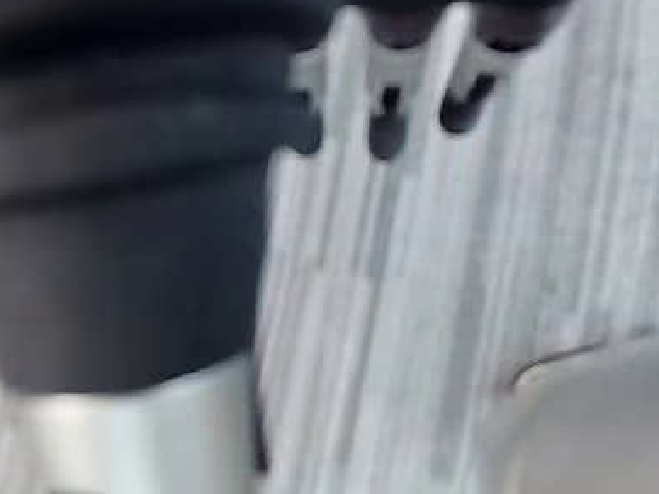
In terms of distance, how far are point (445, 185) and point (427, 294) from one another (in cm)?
13.6

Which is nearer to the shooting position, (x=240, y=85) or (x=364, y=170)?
(x=240, y=85)

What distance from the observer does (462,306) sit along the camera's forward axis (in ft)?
1.937

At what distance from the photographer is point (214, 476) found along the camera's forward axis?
5.5cm

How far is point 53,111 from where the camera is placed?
42 millimetres

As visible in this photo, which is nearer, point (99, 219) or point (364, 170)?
point (99, 219)

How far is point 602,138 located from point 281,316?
0.442m

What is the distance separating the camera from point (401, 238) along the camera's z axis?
64.9 centimetres

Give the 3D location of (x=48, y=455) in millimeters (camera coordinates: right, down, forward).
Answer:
(-30, 22, 52)

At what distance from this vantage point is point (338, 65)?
0.763 metres

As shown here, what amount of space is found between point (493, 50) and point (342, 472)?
1.979ft

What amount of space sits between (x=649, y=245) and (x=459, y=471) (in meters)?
0.301

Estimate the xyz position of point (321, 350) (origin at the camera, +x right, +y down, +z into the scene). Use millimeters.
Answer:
(-11, 137, 669)

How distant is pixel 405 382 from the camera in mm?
604

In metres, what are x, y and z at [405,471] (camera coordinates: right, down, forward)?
(0.086, 0.257, 0.580)

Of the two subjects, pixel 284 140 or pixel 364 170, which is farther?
pixel 364 170

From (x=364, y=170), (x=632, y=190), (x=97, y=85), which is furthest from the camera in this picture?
(x=364, y=170)

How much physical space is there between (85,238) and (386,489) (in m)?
0.615

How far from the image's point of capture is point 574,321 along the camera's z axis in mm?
526

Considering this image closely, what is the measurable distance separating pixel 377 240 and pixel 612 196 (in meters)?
0.263

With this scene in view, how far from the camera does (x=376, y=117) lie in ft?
0.571

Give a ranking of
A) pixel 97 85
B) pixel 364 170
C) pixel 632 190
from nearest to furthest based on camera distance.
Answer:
pixel 97 85 < pixel 632 190 < pixel 364 170

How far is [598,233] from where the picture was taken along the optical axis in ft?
1.764
